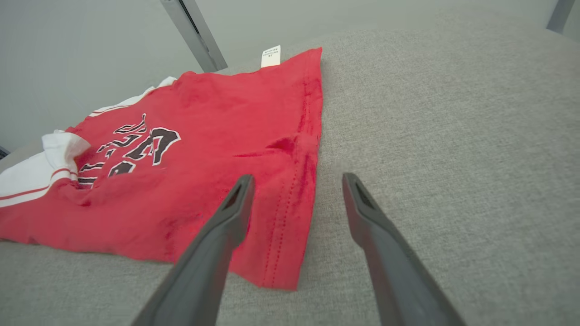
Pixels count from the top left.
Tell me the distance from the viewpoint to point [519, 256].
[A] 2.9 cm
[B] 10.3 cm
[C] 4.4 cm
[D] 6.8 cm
B
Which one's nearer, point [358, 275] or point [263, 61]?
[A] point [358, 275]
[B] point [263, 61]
A
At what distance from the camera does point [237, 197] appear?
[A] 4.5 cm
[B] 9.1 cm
B
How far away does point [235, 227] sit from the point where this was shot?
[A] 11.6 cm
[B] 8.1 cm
B
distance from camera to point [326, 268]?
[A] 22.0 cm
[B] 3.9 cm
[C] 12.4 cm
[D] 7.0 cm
C
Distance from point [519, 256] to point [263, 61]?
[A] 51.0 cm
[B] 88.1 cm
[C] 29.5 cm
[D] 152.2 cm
C
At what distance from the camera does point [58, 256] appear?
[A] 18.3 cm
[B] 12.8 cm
A
